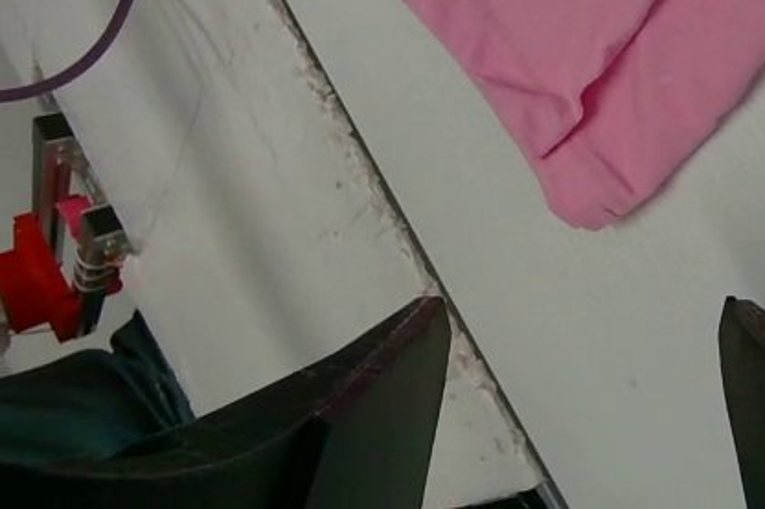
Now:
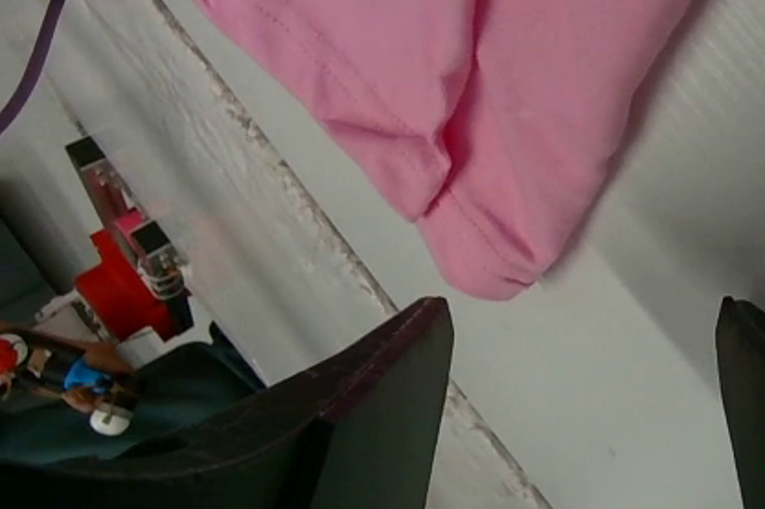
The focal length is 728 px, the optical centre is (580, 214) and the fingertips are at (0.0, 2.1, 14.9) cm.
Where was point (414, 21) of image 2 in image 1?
[588, 8]
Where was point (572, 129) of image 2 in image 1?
[703, 90]
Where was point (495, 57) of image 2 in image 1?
[651, 39]
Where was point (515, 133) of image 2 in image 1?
[652, 92]
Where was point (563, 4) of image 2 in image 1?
[726, 4]
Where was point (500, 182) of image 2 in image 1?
[616, 134]
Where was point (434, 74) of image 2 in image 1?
[598, 46]
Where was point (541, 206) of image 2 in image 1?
[654, 149]
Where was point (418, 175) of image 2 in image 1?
[553, 123]
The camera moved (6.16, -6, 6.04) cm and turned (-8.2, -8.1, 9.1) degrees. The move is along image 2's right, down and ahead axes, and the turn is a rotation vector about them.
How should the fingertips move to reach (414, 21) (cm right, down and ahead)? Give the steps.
In image 1: (588, 8)
Lens distortion: small
With the camera's turn undone = (588, 8) rotated by (8.2, 8.1, -9.1) degrees = (651, -119)
Parallax in x = 651 − 414 = 237 px
Pixels from centre = 651 − 580 = 71 px
Depth = (focal length × move right − pixels from centre × move ahead) ÷ parallax = (728 × 6.16 − 71 × 6.04) ÷ 237 = (4484.48 − 428.84) ÷ 237 = 4055.64 ÷ 237 = 17.1 cm
Right of the camera = (x − centre x) × depth ÷ focal length = (414 − 580) × 17.1 ÷ 728 = -3.9 cm
Down from the camera = (y − centre y) × depth ÷ focal length = (21 − 214) × 17.1 ÷ 728 = -4.5 cm
From the fingertips = (right, down, depth) − fingertips = (-3.9, -4.5, 17.1) − (0.0, 2.1, 14.9) = (-3.9, -6.6, 2.2) cm
Between the fingers? no
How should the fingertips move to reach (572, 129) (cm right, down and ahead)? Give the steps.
In image 1: (703, 90)
Lens distortion: small
With the camera's turn undone = (703, 90) rotated by (8.2, 8.1, -9.1) degrees = (787, -55)
Parallax in x = 787 − 572 = 215 px
Pixels from centre = 787 − 580 = 207 px
Depth = (focal length × move right − pixels from centre × move ahead) ÷ parallax = (728 × 6.16 − 207 × 6.04) ÷ 215 = (4484.48 − 1250.28) ÷ 215 = 3234.2 ÷ 215 = 15.0 cm
Right of the camera = (x − centre x) × depth ÷ focal length = (572 − 580) × 15.0 ÷ 728 = -0.2 cm
Down from the camera = (y − centre y) × depth ÷ focal length = (129 − 214) × 15.0 ÷ 728 = -1.8 cm
From the fingertips = (right, down, depth) − fingertips = (-0.2, -1.8, 15.0) − (0.0, 2.1, 14.9) = (-0.2, -3.9, 0.1) cm
Between the fingers? no
